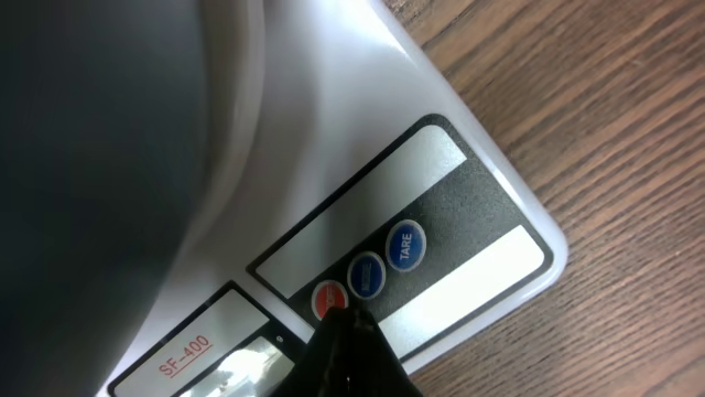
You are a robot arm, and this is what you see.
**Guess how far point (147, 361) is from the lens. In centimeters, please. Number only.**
11.6

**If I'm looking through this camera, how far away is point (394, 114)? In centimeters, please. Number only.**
8.6

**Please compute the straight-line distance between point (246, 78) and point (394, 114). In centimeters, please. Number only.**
3.6

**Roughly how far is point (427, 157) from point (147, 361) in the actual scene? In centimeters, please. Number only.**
11.1

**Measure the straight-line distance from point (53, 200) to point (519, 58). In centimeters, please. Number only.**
12.8

